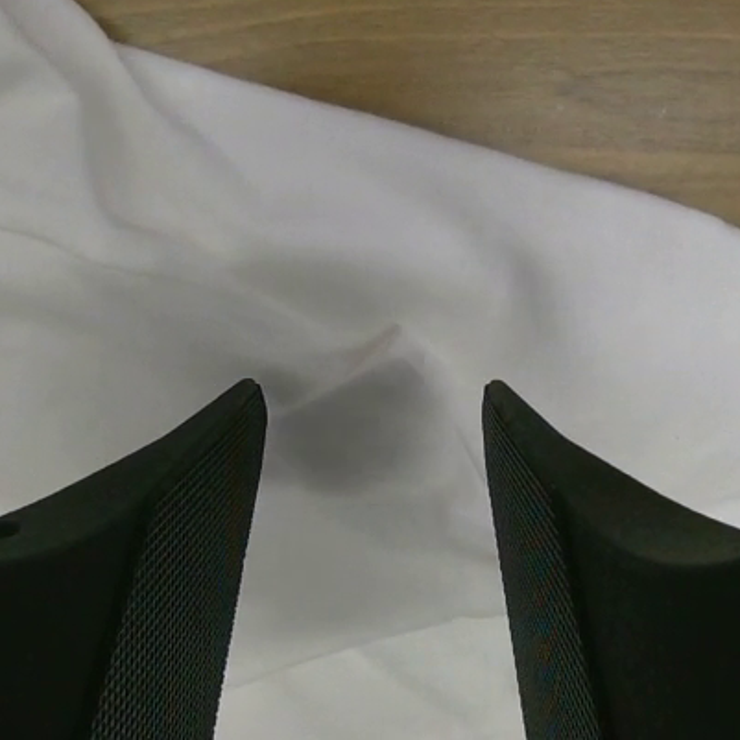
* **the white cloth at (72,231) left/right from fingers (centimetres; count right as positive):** -6.9
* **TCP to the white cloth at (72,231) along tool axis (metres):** 0.039
